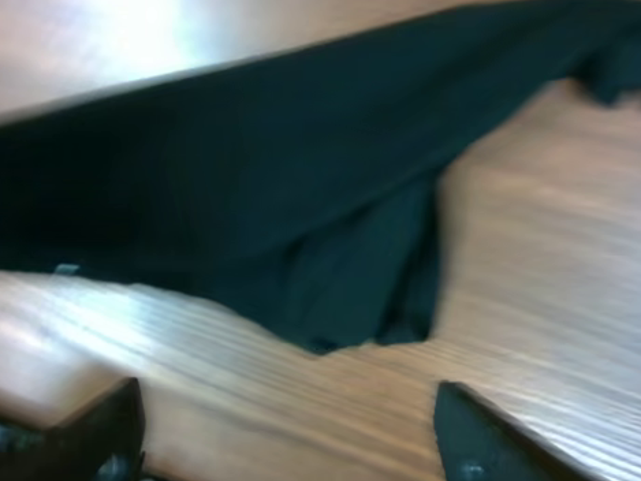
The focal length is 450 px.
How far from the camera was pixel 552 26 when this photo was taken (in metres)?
0.290

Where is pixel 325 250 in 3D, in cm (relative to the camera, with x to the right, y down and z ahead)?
(0.4, 0.8, 36.1)

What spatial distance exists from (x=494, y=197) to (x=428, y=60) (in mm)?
112

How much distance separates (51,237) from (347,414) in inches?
12.08

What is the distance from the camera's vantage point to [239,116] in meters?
0.346

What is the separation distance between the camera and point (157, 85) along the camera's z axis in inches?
14.17

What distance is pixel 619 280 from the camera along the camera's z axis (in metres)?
0.338

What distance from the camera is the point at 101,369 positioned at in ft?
1.394

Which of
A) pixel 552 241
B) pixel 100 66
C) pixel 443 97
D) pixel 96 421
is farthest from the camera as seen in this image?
pixel 100 66

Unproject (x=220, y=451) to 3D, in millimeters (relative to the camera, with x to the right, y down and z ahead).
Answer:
(-96, 203, 421)

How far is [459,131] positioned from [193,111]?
204 mm

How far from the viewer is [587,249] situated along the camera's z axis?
0.337 meters

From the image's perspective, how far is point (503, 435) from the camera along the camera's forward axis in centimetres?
6.9

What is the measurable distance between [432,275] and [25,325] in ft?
1.304

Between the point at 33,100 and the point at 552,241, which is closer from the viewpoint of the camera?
the point at 552,241

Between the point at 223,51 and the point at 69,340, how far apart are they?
1.028 ft

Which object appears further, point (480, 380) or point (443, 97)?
point (480, 380)

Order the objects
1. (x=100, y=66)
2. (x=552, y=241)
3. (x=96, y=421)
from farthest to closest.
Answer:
(x=100, y=66), (x=552, y=241), (x=96, y=421)

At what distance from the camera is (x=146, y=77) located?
1.193ft

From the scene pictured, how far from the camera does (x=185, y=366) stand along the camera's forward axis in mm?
409

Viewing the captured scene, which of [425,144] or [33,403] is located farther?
[33,403]

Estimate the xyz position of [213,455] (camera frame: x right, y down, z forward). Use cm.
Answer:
(-10.3, 20.8, 42.2)

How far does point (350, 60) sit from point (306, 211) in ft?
0.384
